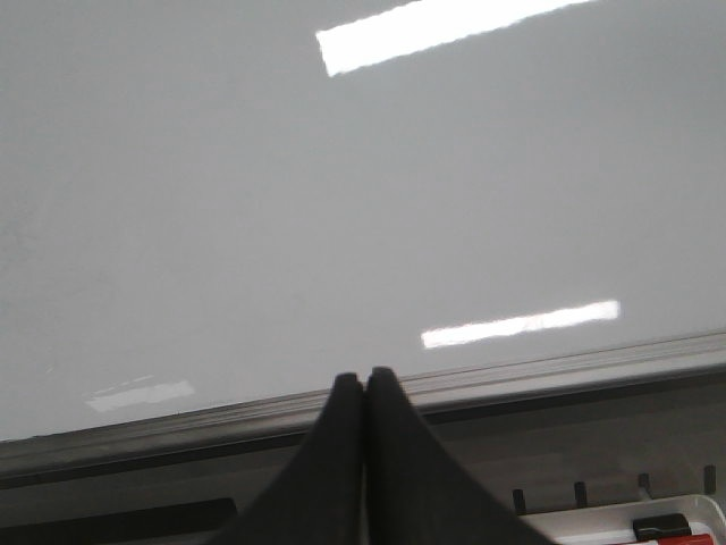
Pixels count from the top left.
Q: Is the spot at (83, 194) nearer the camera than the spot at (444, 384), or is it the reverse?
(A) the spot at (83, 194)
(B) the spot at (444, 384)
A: B
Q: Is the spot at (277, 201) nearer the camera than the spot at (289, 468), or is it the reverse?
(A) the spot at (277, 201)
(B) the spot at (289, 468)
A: B
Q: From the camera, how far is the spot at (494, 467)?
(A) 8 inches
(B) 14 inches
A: B
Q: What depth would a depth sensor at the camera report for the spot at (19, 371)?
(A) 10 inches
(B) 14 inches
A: B
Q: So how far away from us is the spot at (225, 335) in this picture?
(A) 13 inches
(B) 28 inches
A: A
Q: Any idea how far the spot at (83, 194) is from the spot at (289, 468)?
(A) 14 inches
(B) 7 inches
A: A
